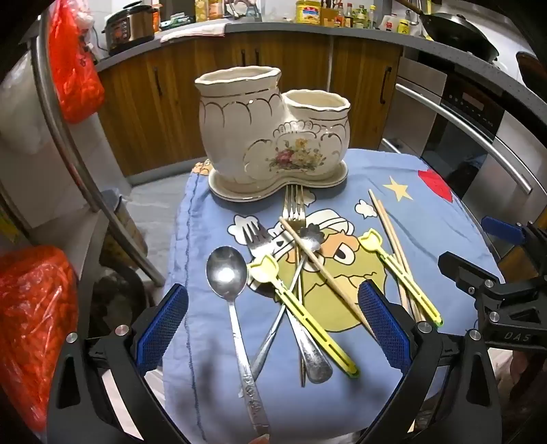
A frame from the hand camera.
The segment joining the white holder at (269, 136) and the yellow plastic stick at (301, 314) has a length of 162 mm.
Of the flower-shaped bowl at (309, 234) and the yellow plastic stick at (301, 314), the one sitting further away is the flower-shaped bowl.
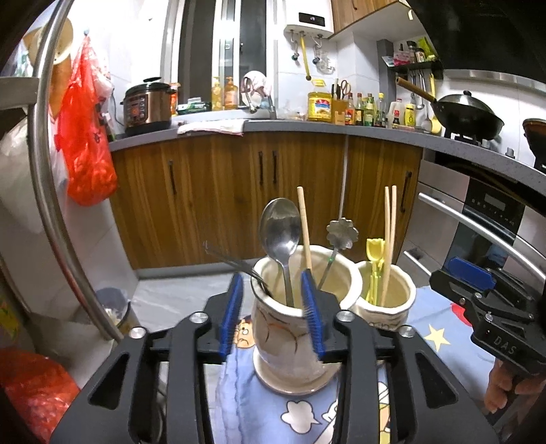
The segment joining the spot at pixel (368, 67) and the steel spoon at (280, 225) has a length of 1557 mm.
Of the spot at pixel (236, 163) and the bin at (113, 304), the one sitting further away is the spot at pixel (236, 163).
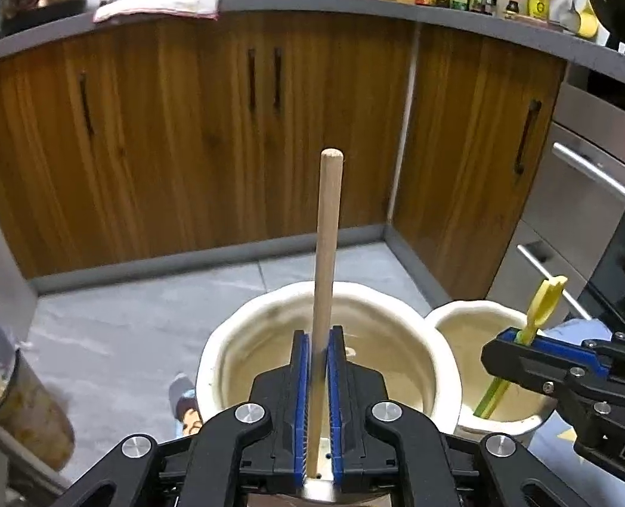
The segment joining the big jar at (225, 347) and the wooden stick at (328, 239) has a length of 50 mm.
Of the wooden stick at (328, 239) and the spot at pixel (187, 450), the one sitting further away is the wooden stick at (328, 239).
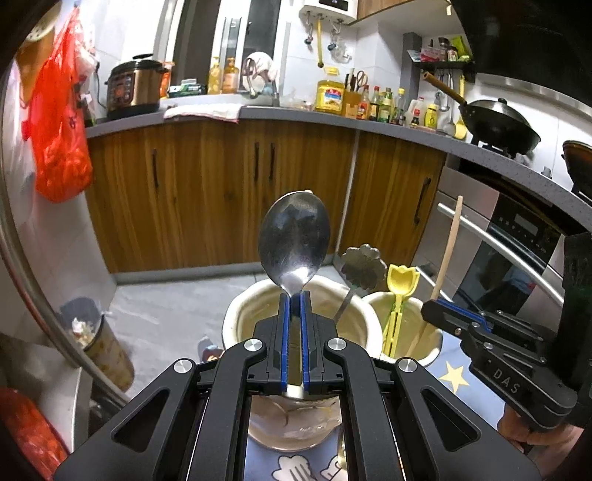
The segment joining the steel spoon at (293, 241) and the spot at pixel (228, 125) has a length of 792 mm.
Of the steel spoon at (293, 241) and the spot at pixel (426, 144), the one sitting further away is the spot at pixel (426, 144).
